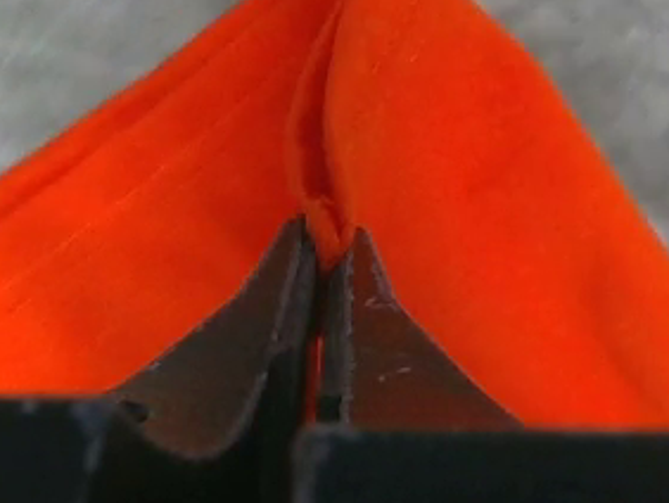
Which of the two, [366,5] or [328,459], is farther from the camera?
[366,5]

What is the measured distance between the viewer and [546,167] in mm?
196

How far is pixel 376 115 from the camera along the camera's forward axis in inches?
7.47

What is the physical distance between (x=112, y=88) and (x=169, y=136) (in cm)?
1.5

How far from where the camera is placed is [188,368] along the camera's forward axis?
0.295ft

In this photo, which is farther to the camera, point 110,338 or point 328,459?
point 110,338

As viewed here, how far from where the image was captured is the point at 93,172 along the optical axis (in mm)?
191

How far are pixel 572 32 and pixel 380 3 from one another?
0.045 meters

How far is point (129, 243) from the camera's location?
19.4cm

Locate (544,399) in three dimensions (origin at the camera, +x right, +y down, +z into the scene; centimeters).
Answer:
(4.2, 3.0, 19.1)

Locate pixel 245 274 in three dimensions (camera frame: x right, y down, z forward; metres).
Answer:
(-0.018, 0.004, 0.196)

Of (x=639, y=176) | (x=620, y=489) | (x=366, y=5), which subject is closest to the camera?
(x=620, y=489)

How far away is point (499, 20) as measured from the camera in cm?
19.6

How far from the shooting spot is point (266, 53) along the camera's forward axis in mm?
189

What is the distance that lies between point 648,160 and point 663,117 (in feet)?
0.034

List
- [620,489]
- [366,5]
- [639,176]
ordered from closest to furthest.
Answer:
1. [620,489]
2. [366,5]
3. [639,176]

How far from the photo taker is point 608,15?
0.653ft

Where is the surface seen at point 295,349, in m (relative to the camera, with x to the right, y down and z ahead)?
(-0.004, 0.010, 0.097)

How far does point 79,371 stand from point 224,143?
55 millimetres

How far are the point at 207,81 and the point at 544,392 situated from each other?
0.305 ft

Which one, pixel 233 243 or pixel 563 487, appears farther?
pixel 233 243

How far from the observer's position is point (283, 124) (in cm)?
19.2
